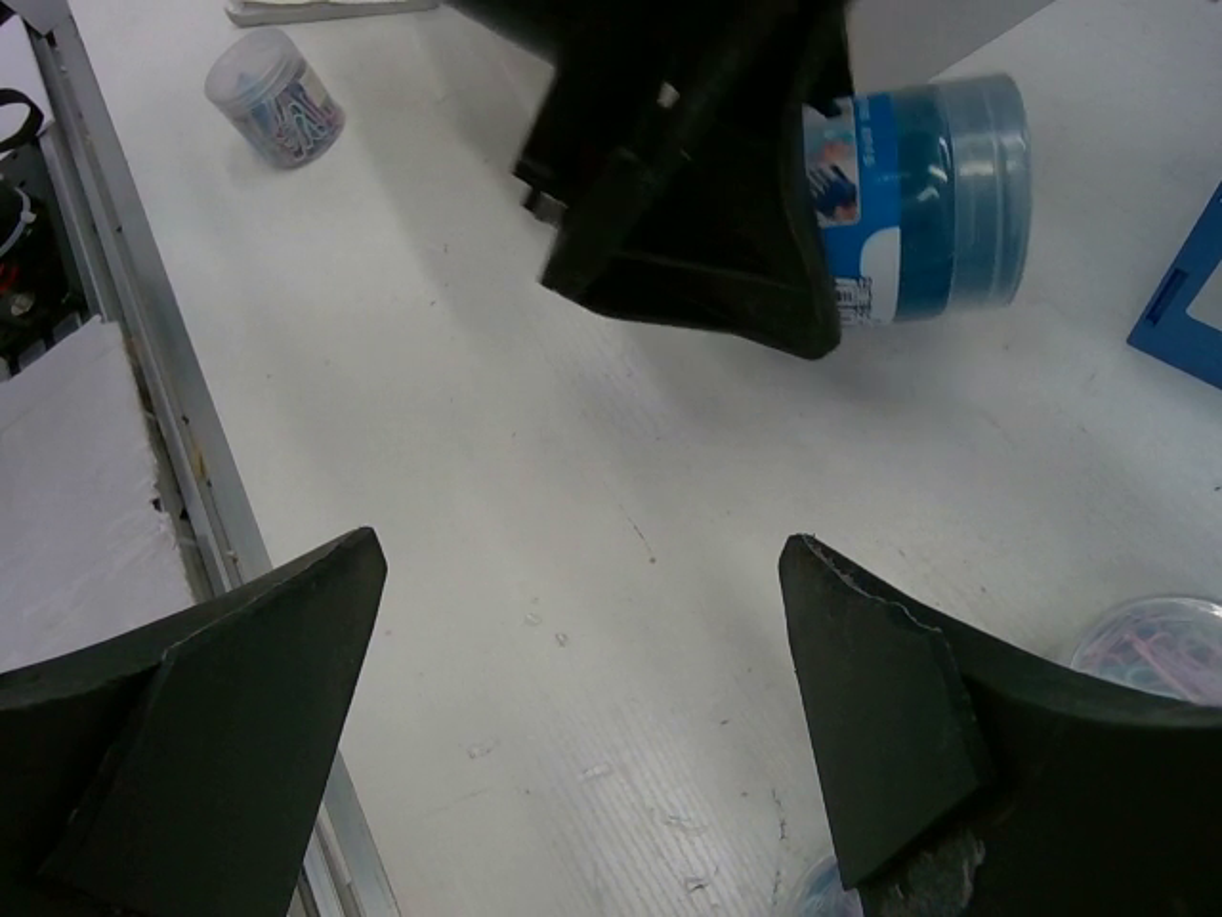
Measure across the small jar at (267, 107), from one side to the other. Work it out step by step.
Actual size ≈ 5.6 cm
Opposite edges: (241, 131), (311, 69)
Size in pixels = √((311 - 241)² + (131 - 69)²) = 94 px
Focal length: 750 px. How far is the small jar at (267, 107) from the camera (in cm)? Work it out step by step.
Distance = focal length × actual size / size in pixels = 750 × 5.6 / 94 = 44.7 cm
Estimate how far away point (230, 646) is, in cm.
9.2
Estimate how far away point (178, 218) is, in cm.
48.7
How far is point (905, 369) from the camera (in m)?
0.294
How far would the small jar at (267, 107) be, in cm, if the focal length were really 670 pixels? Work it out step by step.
Distance = focal length × actual size / size in pixels = 670 × 5.6 / 94 = 39.9 cm
